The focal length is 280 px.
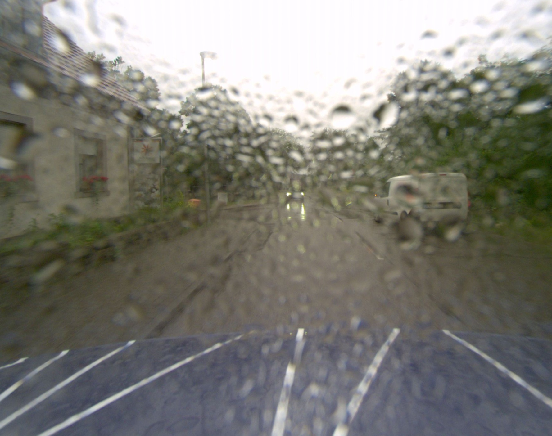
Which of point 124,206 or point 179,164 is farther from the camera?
point 179,164

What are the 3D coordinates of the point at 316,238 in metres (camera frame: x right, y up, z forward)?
(1.25, -0.58, 8.42)

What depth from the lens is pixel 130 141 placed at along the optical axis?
33.1ft

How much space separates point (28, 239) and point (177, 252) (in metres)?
2.92

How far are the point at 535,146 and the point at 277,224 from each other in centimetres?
956

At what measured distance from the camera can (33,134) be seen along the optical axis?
22.1ft

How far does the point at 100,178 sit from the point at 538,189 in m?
12.8

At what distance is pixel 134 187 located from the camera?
374 inches

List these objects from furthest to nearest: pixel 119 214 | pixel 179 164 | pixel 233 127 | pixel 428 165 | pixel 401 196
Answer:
pixel 233 127 > pixel 179 164 > pixel 428 165 > pixel 119 214 > pixel 401 196

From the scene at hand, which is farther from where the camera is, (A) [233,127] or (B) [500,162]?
(A) [233,127]

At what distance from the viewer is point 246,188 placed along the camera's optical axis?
31294 mm

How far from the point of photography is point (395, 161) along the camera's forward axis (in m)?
19.8

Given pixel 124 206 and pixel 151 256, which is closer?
pixel 151 256

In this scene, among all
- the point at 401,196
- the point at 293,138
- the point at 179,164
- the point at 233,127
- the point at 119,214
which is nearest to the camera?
the point at 401,196

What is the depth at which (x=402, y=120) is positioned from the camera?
23.1 m

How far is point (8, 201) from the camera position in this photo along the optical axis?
6.17 meters

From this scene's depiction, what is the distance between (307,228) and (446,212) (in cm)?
456

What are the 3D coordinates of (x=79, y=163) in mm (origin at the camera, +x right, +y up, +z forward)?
(-5428, 1554, 8352)

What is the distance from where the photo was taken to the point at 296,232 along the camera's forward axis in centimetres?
1011

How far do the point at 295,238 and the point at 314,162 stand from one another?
171ft

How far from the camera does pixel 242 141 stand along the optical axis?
4183cm

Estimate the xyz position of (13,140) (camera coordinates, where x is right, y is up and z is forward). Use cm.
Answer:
(-555, 168, 645)

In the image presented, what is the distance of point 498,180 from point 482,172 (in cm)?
92
